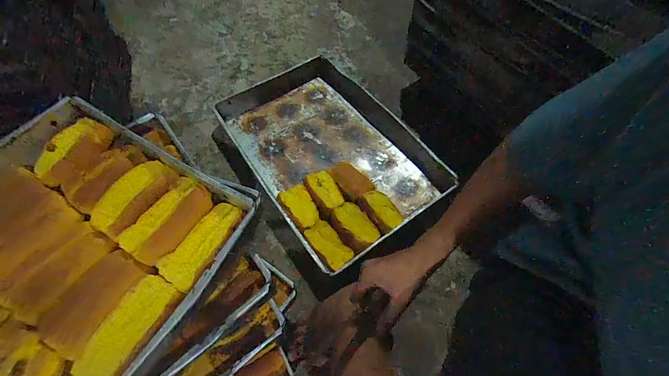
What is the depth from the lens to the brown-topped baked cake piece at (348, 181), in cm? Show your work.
Opposite edges: (338, 162), (362, 195)
Physical size across the view: about 10.8 cm
Size in pixels = sqrt((362 - 338)^2 + (195 - 162)^2) = 41 px
Focal length: about 310 px
Distance from the camera = focal length * physical size / size in pixels = 310 * 10.8 / 41 = 81.7 cm
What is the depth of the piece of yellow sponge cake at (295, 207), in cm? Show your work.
Opposite edges: (283, 190), (310, 227)
Physical size across the view: about 11.5 cm
Size in pixels = sqrt((310 - 283)^2 + (227 - 190)^2) = 46 px
Distance from the camera = focal length * physical size / size in pixels = 310 * 11.5 / 46 = 77.5 cm
